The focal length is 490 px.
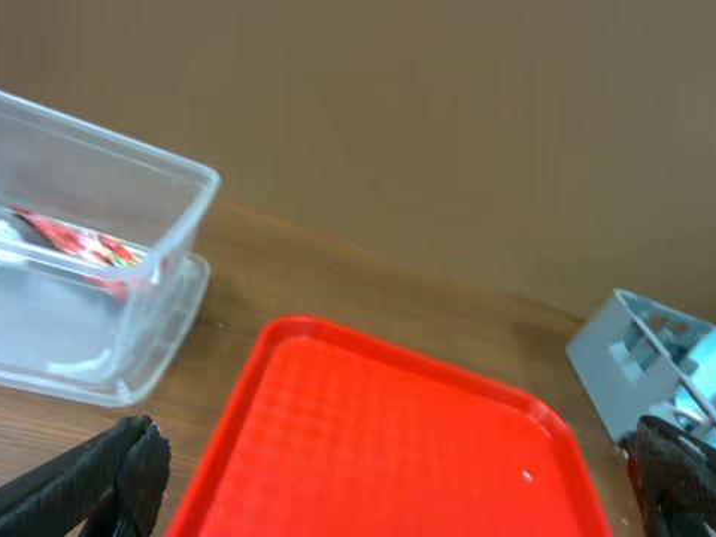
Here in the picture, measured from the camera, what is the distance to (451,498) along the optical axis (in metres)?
0.34

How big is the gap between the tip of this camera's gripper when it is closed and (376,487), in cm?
26.4

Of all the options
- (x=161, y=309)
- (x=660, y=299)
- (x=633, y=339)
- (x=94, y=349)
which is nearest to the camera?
(x=94, y=349)

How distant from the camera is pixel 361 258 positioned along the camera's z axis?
61.0 cm

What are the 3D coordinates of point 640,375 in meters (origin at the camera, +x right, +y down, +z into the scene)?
(0.296, 0.112, 0.480)

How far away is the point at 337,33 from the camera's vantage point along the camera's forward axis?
52.2 centimetres

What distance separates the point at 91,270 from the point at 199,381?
127 mm

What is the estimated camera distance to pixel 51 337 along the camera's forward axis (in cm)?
32.4

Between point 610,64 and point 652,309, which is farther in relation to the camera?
point 652,309

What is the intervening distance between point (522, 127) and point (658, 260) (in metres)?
0.29

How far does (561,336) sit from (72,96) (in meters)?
0.66

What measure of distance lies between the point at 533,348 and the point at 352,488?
33.6 centimetres

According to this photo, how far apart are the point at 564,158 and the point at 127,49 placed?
0.51 meters

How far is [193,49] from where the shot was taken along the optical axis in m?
0.54

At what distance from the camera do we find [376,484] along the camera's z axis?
33.4cm

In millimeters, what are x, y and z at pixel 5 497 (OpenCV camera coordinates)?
(-45, 30, 66)

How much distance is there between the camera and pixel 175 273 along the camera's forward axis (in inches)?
15.02

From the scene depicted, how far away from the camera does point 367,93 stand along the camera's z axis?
1.809ft

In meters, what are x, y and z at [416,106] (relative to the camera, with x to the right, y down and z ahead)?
(0.069, -0.188, 0.558)

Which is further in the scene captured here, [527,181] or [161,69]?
[527,181]

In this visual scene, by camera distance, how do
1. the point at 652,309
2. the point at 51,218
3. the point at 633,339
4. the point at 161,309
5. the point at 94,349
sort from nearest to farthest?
the point at 94,349 → the point at 161,309 → the point at 51,218 → the point at 633,339 → the point at 652,309

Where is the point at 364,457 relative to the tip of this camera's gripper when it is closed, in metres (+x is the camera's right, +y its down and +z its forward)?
(-0.002, 0.103, 0.255)

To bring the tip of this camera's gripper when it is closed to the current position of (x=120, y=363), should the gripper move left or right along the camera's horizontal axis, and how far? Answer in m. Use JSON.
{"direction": "left", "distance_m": 0.162}

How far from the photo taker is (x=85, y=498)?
2.99 inches

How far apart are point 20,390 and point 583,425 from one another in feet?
1.56

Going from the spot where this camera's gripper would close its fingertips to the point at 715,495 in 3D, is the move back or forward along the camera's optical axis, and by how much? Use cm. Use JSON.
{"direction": "back", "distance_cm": 3.0}

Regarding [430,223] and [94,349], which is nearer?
[94,349]
